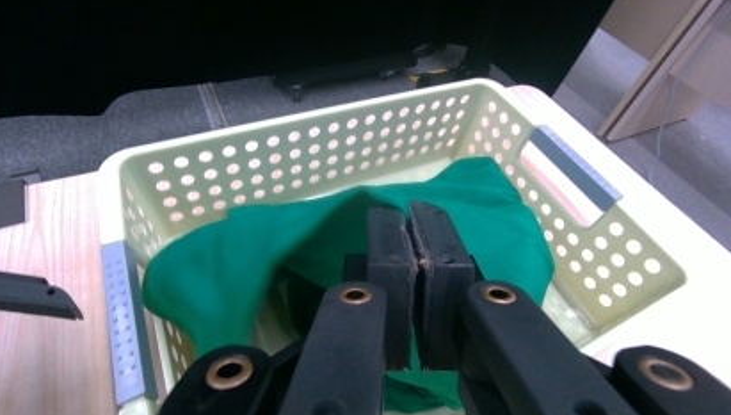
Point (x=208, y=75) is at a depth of 121.2 cm.
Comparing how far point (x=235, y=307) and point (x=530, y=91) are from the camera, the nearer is point (x=235, y=307).
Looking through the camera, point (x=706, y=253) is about 34.5 cm away.
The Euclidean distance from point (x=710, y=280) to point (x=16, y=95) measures 139.8 cm.
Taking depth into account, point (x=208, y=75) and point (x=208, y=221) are 108.0 cm apart.
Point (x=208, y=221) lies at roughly 29.1 cm from the camera.
